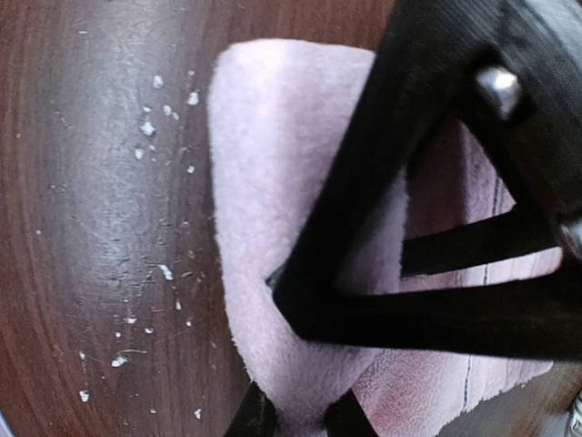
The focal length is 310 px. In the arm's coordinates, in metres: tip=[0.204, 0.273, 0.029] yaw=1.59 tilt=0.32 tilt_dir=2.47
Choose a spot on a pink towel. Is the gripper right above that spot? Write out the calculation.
Pink towel: at (282, 100)
Where the gripper would land: (289, 349)
Error right in the picture ≈ -0.002 m
Error up in the picture ≈ 0.086 m
Picture right, in the arm's axes = (cos(yaw), sin(yaw)) = (cos(1.59), sin(1.59)) = (-0.019, 1.000)
Picture up, in the arm's axes = (-sin(yaw), cos(yaw)) = (-1.000, -0.019)
Move = error right * picture right + error up * picture up = -0.002 * (-0.019, 1.000) + 0.086 * (-1.000, -0.019) = (-0.086, -0.004) m
Goal = tip + move = (0.204, 0.273) + (-0.086, -0.004) = (0.118, 0.269) m
Length of the move = sqrt((-0.086)^2 + (-0.004)^2) = 0.086 m
Lined up (within 0.02 m)? 0.086 >= 0.02, so no
